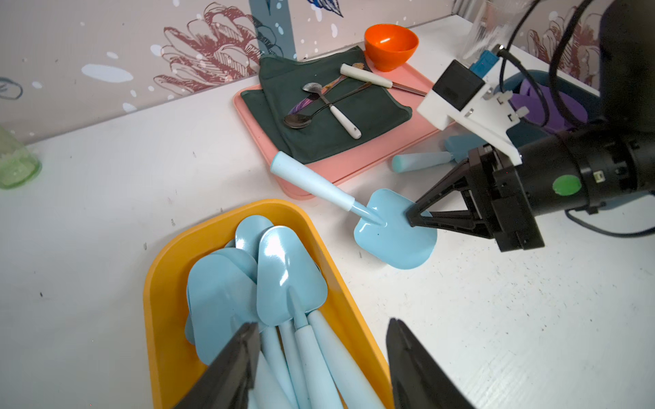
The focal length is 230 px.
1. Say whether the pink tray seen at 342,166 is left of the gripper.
no
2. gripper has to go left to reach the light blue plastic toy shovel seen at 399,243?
no
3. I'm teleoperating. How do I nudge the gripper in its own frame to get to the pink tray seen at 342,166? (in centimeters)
right by 3.0 centimetres, down by 3.4 centimetres, forward by 28.7 centimetres
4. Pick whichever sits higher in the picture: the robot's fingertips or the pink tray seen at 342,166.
the pink tray seen at 342,166
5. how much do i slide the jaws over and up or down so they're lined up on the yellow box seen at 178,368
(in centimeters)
left by 12.4 centimetres, down by 12.3 centimetres
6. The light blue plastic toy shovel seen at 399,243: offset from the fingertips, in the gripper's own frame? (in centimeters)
right by 8.6 centimetres, down by 7.1 centimetres, forward by 14.9 centimetres
